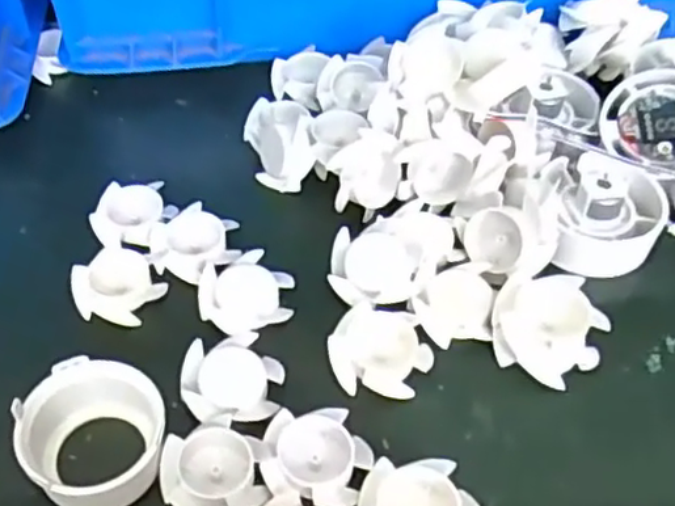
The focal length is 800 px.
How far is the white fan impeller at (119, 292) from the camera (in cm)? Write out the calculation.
Edge pixels: (70, 285), (168, 285)
Physical size ≈ 4.4 cm
Size in pixels = 168 - 70 = 98 px
Depth = focal length * physical size / size in pixels = 800 * 4.4 / 98 = 35.9 cm
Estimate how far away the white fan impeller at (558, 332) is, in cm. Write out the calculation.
Edge pixels: (491, 329), (611, 329)
Physical size ≈ 4.8 cm
Size in pixels = 611 - 491 = 120 px
Depth = focal length * physical size / size in pixels = 800 * 4.8 / 120 = 32.0 cm
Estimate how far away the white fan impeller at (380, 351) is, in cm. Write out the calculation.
Edge pixels: (327, 352), (433, 352)
Physical size ≈ 4.3 cm
Size in pixels = 433 - 327 = 106 px
Depth = focal length * physical size / size in pixels = 800 * 4.3 / 106 = 32.5 cm
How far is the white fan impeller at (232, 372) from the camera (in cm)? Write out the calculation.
Edge pixels: (179, 377), (285, 377)
Physical size ≈ 4.3 cm
Size in pixels = 285 - 179 = 106 px
Depth = focal length * physical size / size in pixels = 800 * 4.3 / 106 = 32.5 cm
